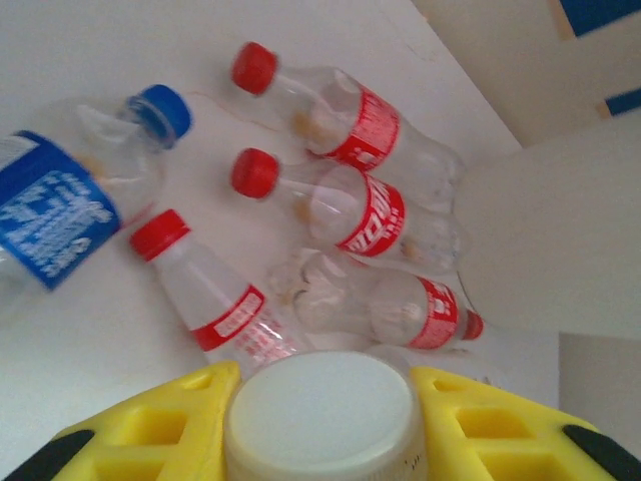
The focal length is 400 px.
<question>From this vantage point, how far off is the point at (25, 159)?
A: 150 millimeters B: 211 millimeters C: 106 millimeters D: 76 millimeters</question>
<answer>A</answer>
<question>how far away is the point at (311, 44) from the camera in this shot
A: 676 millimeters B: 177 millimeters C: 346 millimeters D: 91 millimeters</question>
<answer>C</answer>
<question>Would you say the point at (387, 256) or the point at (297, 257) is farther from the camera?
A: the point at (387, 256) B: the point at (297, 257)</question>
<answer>A</answer>
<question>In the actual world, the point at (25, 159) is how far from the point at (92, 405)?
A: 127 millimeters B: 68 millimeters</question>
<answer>A</answer>
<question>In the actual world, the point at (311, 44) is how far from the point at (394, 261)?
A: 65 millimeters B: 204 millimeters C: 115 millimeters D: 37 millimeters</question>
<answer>B</answer>
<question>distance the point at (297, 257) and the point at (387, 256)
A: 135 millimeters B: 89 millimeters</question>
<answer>B</answer>
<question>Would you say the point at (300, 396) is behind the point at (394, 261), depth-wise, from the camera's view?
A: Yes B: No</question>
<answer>B</answer>
